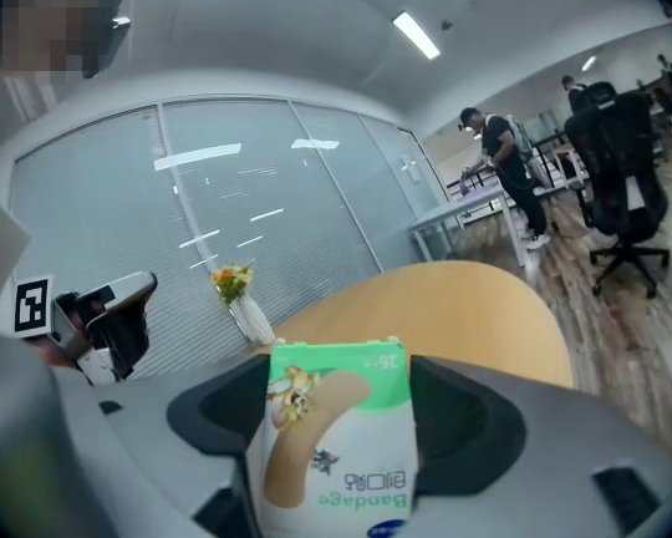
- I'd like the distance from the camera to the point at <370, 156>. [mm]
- About 1796 mm.
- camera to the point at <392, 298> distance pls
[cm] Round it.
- About 52 cm.
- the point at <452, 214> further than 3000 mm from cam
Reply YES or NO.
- NO.
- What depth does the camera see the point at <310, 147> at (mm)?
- About 1332 mm.
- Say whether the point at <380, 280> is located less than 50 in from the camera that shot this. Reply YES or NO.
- YES.
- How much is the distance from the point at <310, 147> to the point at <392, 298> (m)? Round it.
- About 1.38 m.
